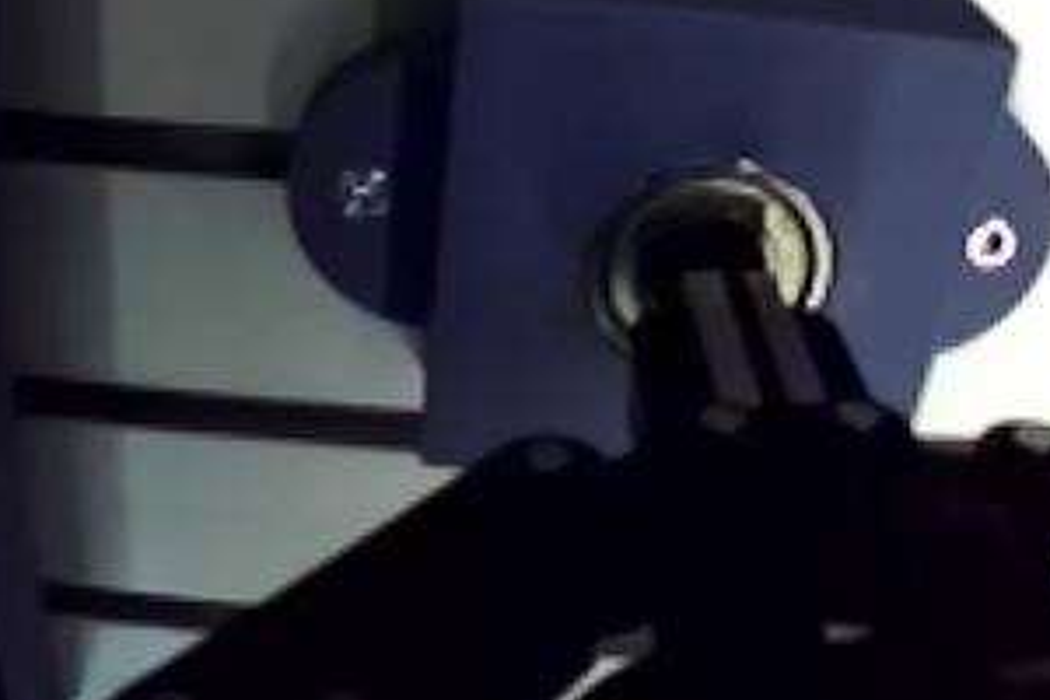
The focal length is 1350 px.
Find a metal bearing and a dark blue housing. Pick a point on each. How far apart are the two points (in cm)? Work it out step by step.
Metal bearing: pixel (771, 215), depth ≈ 17.9 cm
Dark blue housing: pixel (554, 103), depth ≈ 17.5 cm
Difference across the image ≈ 3.3 cm
Depth difference = 17.9 - 17.5 = 0.4 cm
Total distance = sqrt(difference across the image^2 + depth difference^2) = sqrt(3.3^2 + 0.4^2) = 3.3 cm
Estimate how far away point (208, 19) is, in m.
0.19
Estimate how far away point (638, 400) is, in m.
0.16
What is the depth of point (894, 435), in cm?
13.3
